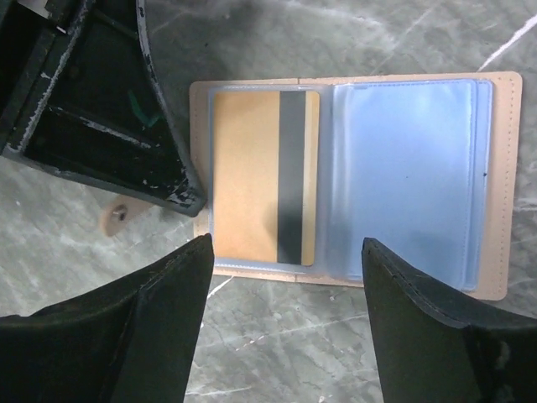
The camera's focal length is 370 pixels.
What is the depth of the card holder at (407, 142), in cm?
18.3
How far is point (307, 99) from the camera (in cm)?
17.6
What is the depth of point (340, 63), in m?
0.18
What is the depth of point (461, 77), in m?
0.17
